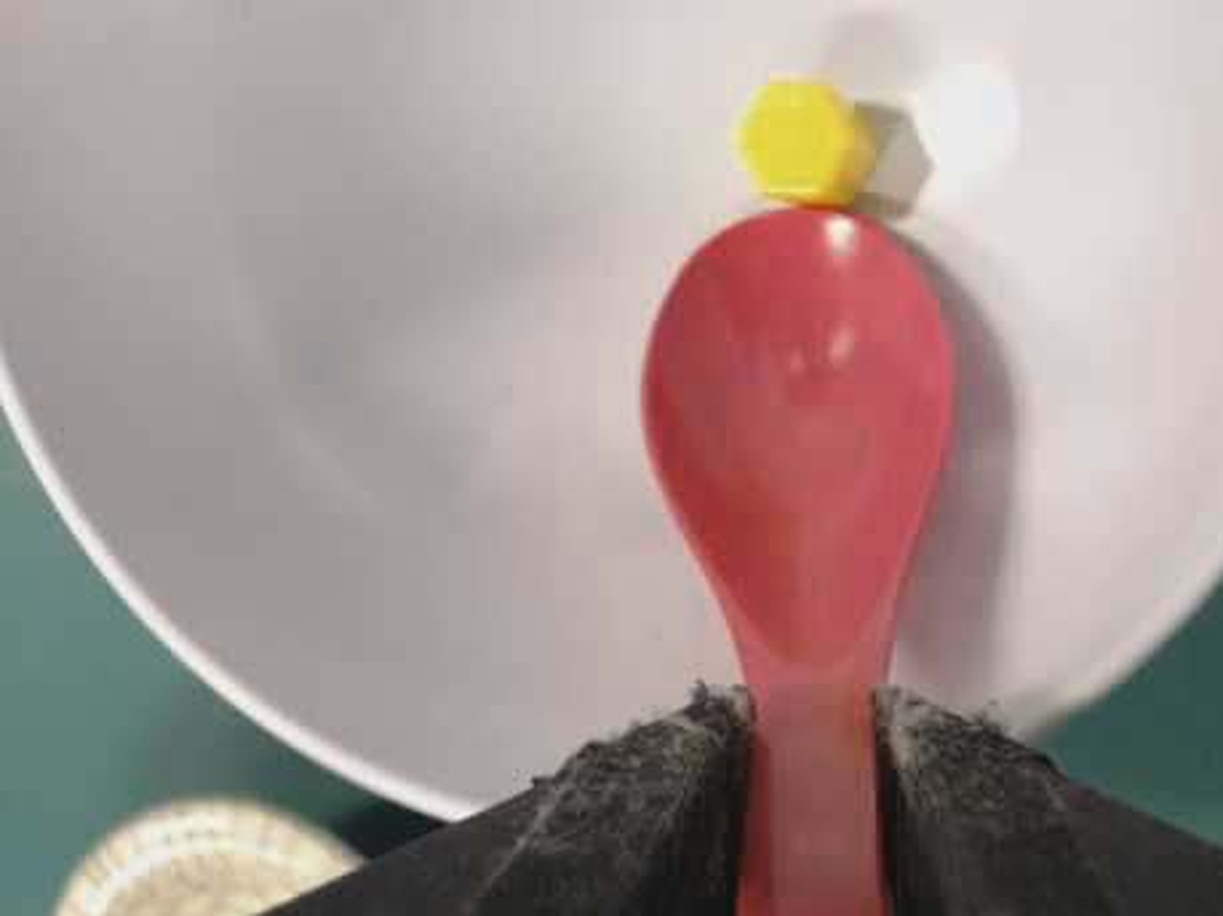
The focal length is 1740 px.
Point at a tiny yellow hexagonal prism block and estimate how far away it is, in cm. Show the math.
Pixel: (805, 140)
Endpoints: (737, 135), (878, 149)
Size in the image = sqrt((878 - 737)**2 + (149 - 135)**2) = 142 px
Actual size ~ 1.8 cm
Depth = focal length * actual size / size in the image = 1740 * 1.8 / 142 = 22.1 cm
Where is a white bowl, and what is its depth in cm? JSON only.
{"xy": [351, 404], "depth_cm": 22.4}
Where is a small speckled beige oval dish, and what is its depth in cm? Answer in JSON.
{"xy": [161, 893], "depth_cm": 24.8}
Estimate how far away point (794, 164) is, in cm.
21.7
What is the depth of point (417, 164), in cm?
22.9
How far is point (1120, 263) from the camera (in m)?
0.206
